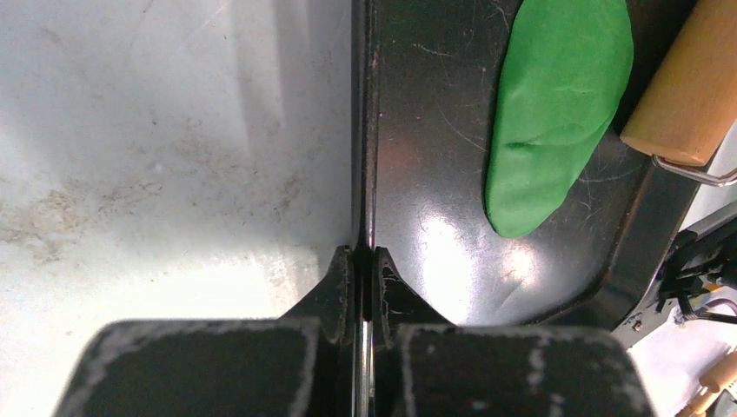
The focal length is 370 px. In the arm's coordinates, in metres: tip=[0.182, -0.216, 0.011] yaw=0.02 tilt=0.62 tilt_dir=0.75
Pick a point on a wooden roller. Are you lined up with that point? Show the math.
Wooden roller: pixel (684, 115)
Spot straight below the gripper: (358, 246)
Offset right in the picture: about 0.160 m
Offset up in the picture: about 0.043 m
Picture right, in the arm's axes = (cos(yaw), sin(yaw)) = (cos(0.02), sin(0.02)) = (1.000, 0.020)
Picture up, in the arm's axes = (-sin(yaw), cos(yaw)) = (-0.020, 1.000)
Move = offset right * picture right + offset up * picture up = 0.160 * (1.000, 0.020) + 0.043 * (-0.020, 1.000) = (0.159, 0.046) m
Target = tip + move = (0.182, -0.216) + (0.159, 0.046) = (0.341, -0.170) m
Distance to move = sqrt(0.159^2 + 0.046^2) = 0.166 m
Lined up (within 0.02 m)? 0.166 >= 0.02, so no
